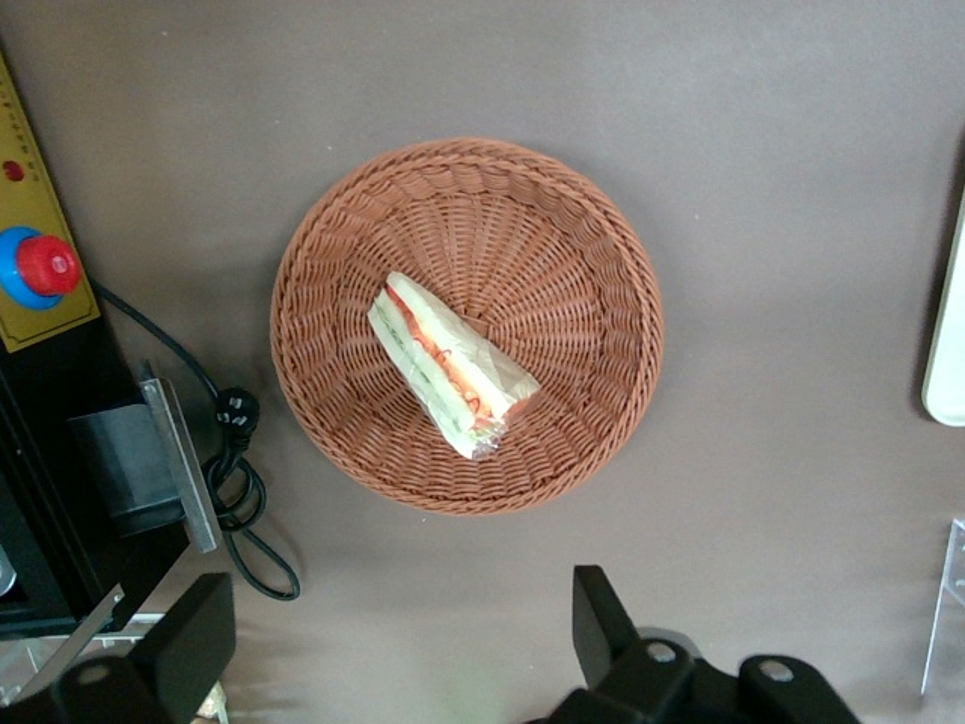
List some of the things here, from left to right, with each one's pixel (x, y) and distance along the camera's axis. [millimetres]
1. black machine: [65, 552]; 408 mm
2. black power cable: [237, 412]; 476 mm
3. wrapped sandwich: [469, 388]; 393 mm
4. brown wicker basket: [514, 240]; 451 mm

